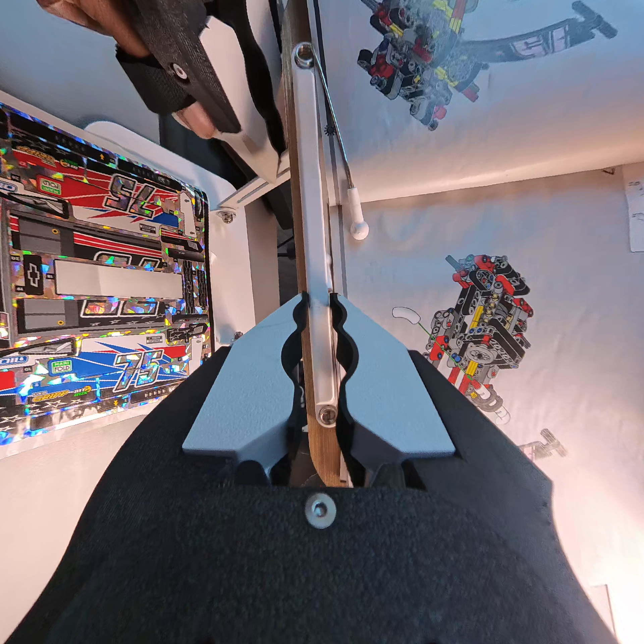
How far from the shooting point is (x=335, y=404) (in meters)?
0.150

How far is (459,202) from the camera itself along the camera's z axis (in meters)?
0.153

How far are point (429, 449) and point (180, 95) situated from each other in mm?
184

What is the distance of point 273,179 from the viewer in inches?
7.91

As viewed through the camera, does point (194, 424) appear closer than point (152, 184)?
Yes

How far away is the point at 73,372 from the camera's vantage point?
17.8 centimetres

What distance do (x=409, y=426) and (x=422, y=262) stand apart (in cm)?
11.1

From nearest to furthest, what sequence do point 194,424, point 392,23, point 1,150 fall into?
1. point 194,424
2. point 392,23
3. point 1,150

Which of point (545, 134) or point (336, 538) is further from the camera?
point (545, 134)

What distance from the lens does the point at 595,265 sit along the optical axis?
155 mm

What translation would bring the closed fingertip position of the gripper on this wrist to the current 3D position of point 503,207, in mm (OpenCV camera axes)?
(103, -51, 1)

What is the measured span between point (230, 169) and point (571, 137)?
0.310 meters

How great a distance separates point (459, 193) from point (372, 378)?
5.11 inches

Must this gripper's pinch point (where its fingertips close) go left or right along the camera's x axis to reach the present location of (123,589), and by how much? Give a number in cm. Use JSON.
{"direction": "left", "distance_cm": 3.0}

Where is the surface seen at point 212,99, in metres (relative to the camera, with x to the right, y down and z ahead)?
(-0.051, -0.103, 0.125)

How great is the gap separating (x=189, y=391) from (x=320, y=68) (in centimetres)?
16.5

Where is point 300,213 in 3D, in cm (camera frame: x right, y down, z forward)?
(-1.2, -6.0, 15.1)

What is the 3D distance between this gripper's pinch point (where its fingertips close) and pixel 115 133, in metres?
0.209

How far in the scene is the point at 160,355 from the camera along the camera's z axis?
0.739 ft

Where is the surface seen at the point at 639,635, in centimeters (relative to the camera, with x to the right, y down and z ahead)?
(30.2, 29.9, 25.7)

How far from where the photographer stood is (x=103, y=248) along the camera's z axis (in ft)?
0.635

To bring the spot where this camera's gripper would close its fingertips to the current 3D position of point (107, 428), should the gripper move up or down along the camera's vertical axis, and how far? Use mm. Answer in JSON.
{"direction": "down", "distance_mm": 92}

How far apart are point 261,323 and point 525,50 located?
0.585 ft

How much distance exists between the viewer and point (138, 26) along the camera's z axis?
0.102 metres

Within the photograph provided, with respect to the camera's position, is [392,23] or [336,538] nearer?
[336,538]

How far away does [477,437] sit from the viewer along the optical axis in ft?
0.219

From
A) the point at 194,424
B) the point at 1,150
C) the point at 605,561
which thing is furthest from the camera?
the point at 605,561
